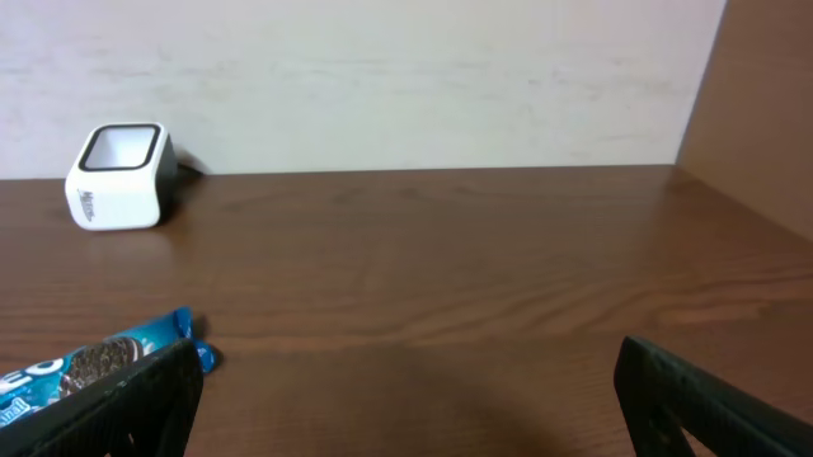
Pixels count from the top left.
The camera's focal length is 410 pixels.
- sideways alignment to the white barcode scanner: Left by 0.29 meters.
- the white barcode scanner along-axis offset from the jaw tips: 0.32 meters.
